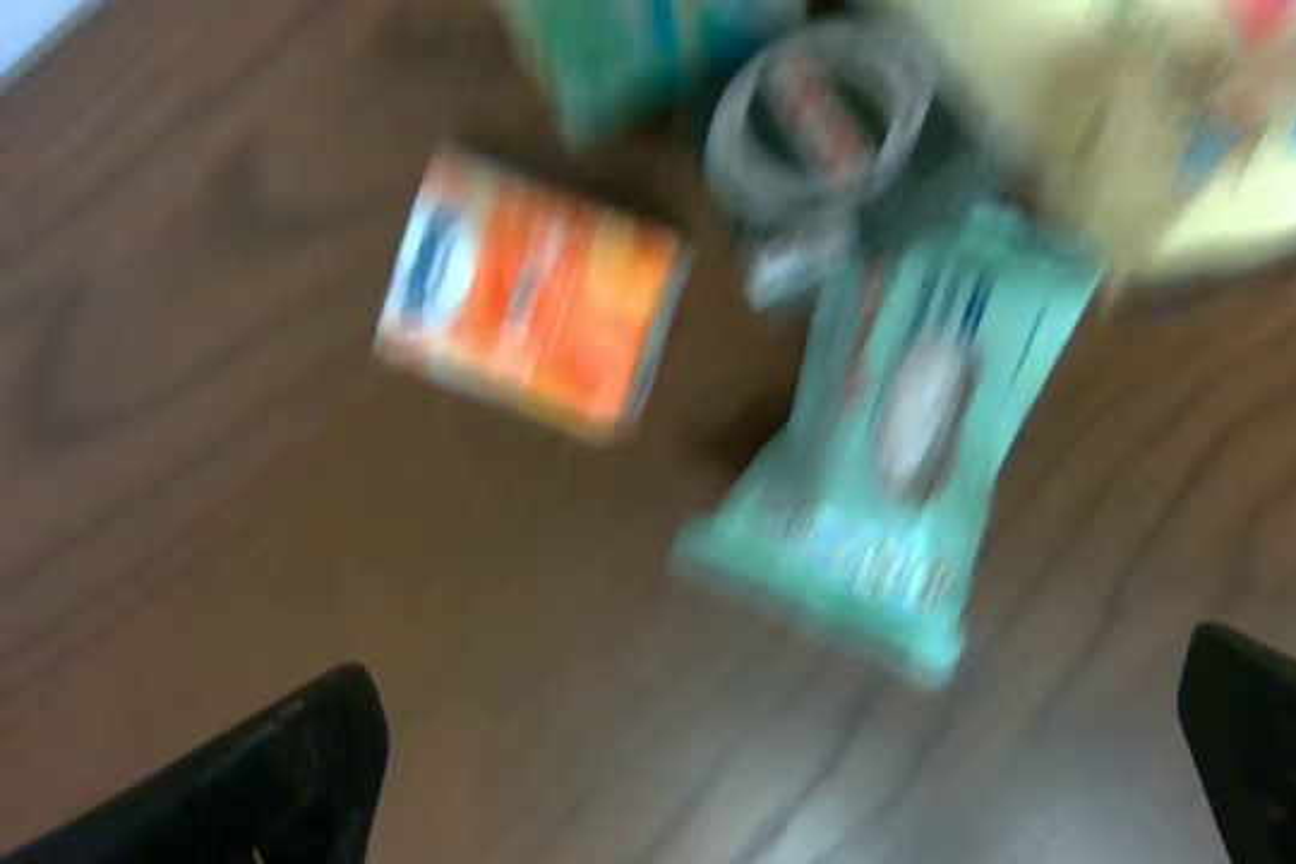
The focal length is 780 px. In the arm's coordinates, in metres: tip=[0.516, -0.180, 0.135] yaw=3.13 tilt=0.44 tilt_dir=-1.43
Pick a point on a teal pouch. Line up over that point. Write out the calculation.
Teal pouch: at (841, 538)
Spot straight below the gripper: (792, 569)
Offset right in the image ≈ 0.012 m
Offset up in the image ≈ 0.008 m
Image right, in the arm's axes = (cos(yaw), sin(yaw)) = (cos(3.13), sin(3.13)) = (-1.000, 0.012)
Image up, in the arm's axes = (-sin(yaw), cos(yaw)) = (-0.012, -1.000)
Move = offset right × image right + offset up × image up = 0.012 × (-1.000, 0.012) + 0.008 × (-0.012, -1.000) = (-0.012, -0.008) m
Goal = tip + move = (0.516, -0.180) + (-0.012, -0.008) = (0.504, -0.188) m
Length of the move = √((-0.012)² + (-0.008)²) = 0.014 m
Lined up to begin with (within 0.02 m)? 0.014 < 0.02, so yes
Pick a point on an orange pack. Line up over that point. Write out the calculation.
Orange pack: at (536, 284)
Spot straight below the gripper: (792, 569)
Offset right in the image ≈ -0.066 m
Offset up in the image ≈ 0.071 m
Image right, in the arm's axes = (cos(yaw), sin(yaw)) = (cos(3.13), sin(3.13)) = (-1.000, 0.012)
Image up, in the arm's axes = (-sin(yaw), cos(yaw)) = (-0.012, -1.000)
Move = offset right × image right + offset up × image up = -0.066 × (-1.000, 0.012) + 0.071 × (-0.012, -1.000) = (0.065, -0.072) m
Goal = tip + move = (0.516, -0.180) + (0.065, -0.072) = (0.581, -0.252) m
Length of the move = √(0.065² + (-0.072)²) = 0.097 m
Lined up to begin with (within 0.02 m)? 0.097 ≥ 0.02, so no
